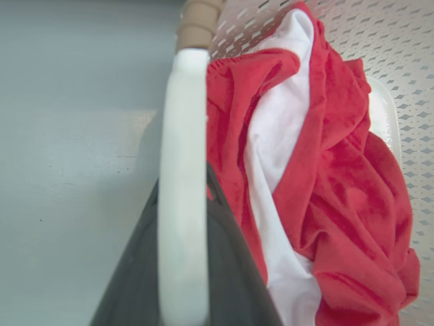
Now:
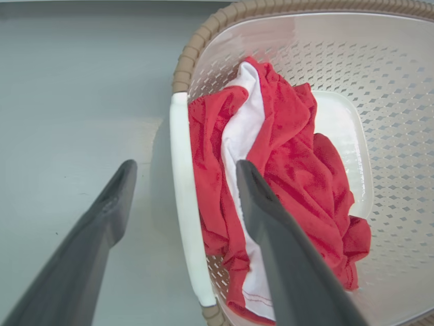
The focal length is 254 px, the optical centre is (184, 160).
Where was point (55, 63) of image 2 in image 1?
[24, 16]
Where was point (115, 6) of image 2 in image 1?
out of view
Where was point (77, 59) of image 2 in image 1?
[53, 12]
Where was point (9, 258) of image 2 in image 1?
out of view
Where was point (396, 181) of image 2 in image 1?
out of view
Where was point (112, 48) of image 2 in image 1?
out of view
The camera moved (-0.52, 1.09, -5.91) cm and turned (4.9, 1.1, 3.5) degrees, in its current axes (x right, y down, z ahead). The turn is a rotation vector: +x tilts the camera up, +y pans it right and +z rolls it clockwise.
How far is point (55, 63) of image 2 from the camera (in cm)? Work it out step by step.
Same point in image 1: (24, 16)
Lens distortion: too large to triangulate
Estimated depth ≈ 27.7 cm
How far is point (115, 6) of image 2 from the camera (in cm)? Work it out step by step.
Same point in image 1: out of view, so can't triangulate
Estimated depth ≈ 28.8 cm
